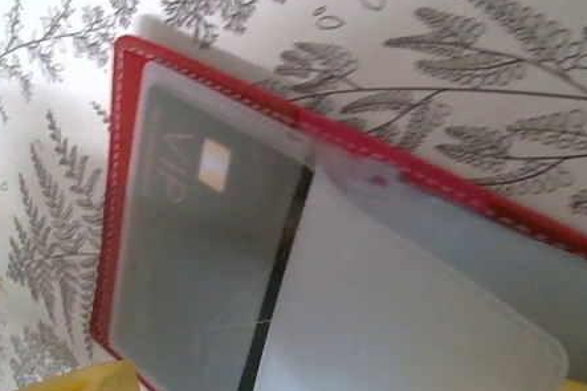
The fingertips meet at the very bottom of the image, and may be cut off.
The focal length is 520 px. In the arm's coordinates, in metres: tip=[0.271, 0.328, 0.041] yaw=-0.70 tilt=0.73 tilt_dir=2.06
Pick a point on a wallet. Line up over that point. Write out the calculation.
Wallet: at (244, 237)
Going straight down, the gripper lands at: (369, 329)
Error right in the image ≈ -0.027 m
Error up in the image ≈ 0.019 m
Image right, in the arm's axes = (cos(yaw), sin(yaw)) = (cos(-0.70), sin(-0.70)) = (0.765, -0.644)
Image up, in the arm's axes = (-sin(yaw), cos(yaw)) = (0.644, 0.765)
Move = error right · image right + error up · image up = -0.027 · (0.765, -0.644) + 0.019 · (0.644, 0.765) = (-0.008, 0.032) m
New position = tip + move = (0.271, 0.328) + (-0.008, 0.032) = (0.263, 0.360) m
Distance to move = √((-0.008)² + 0.032²) = 0.033 m
Lined up already (within 0.02 m)? 0.033 ≥ 0.02, so no
